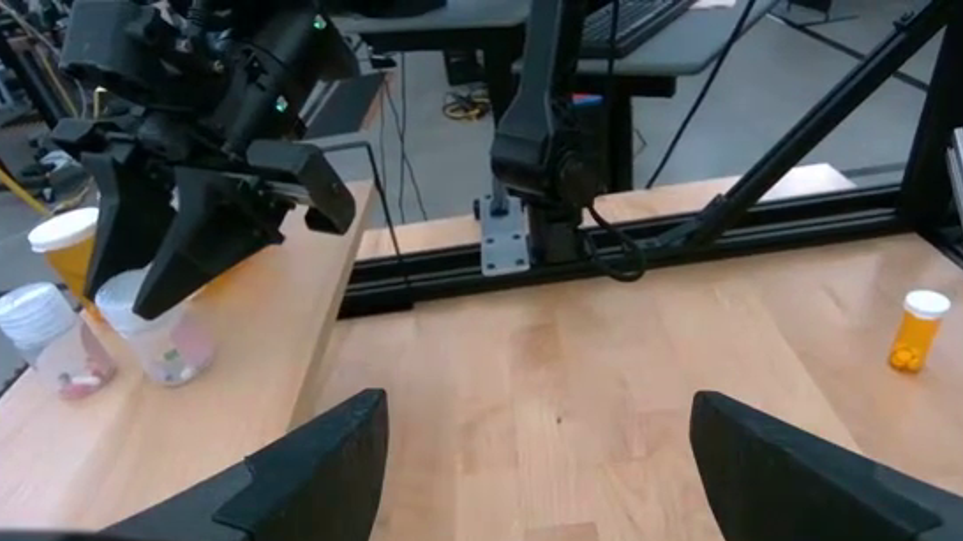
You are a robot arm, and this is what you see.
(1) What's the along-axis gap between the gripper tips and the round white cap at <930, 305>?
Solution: 28.6 cm.
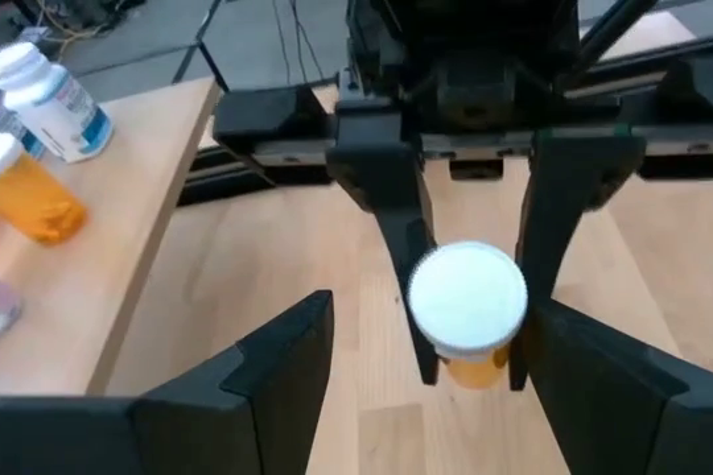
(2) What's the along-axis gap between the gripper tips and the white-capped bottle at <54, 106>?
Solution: 23.7 cm.
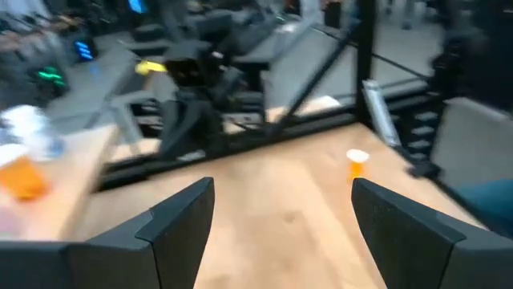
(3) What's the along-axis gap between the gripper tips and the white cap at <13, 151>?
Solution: 20.2 cm.
